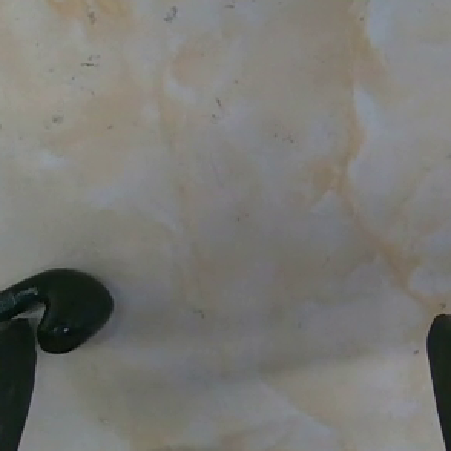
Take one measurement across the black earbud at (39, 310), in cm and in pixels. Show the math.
Actual size: about 1.9 cm
Edges: (24, 279), (61, 353)
Size in pixels = sqrt((61 - 24)^2 + (353 - 279)^2) = 83 px
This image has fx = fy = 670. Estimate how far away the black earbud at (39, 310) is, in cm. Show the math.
Depth = focal length * actual size / size in pixels = 670 * 1.9 / 83 = 15.3 cm
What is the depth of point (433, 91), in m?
0.142
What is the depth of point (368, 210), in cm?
15.1
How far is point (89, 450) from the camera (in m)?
0.167
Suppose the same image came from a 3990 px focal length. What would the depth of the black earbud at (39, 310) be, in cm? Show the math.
Depth = focal length * actual size / size in pixels = 3990 * 1.9 / 83 = 91.3 cm
